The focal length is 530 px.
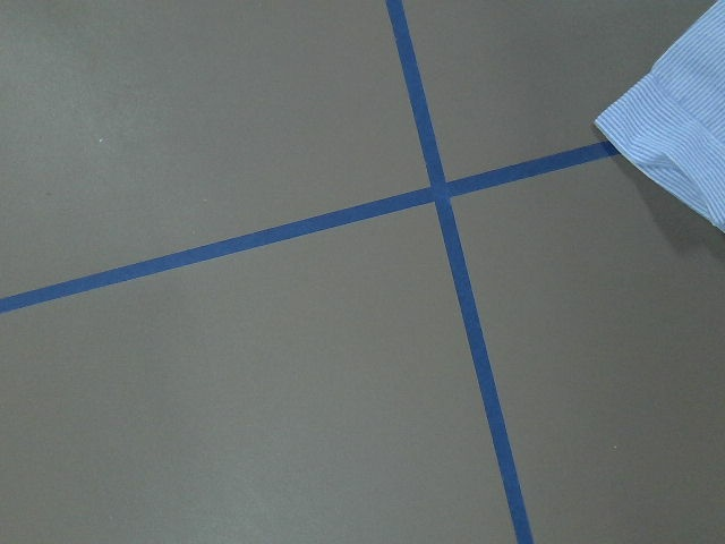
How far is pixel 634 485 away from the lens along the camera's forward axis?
32.7 cm

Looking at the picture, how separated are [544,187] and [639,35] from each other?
10.9 cm

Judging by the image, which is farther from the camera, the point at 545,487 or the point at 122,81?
the point at 122,81

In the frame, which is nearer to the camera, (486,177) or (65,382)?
(486,177)

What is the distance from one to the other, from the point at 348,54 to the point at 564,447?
0.944ft

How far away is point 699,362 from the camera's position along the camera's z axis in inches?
12.65

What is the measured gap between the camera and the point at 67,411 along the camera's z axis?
0.374 meters

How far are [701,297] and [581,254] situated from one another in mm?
75

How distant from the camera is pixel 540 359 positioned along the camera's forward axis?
0.333 m

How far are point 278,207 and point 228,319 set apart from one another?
8.3 cm

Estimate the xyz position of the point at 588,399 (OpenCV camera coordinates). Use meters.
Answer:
(0.141, 0.078, 0.330)

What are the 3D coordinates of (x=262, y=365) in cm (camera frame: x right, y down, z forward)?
(-6.8, 6.1, 35.6)

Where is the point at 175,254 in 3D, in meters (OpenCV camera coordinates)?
(-0.129, -0.014, 0.362)

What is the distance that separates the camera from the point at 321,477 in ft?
1.156

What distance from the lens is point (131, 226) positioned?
366 mm

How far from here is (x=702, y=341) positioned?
0.321 metres

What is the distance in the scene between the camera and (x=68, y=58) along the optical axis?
370 millimetres

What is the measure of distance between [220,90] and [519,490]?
12.92 inches

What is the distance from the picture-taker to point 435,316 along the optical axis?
0.341 metres

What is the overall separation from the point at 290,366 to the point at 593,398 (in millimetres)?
195
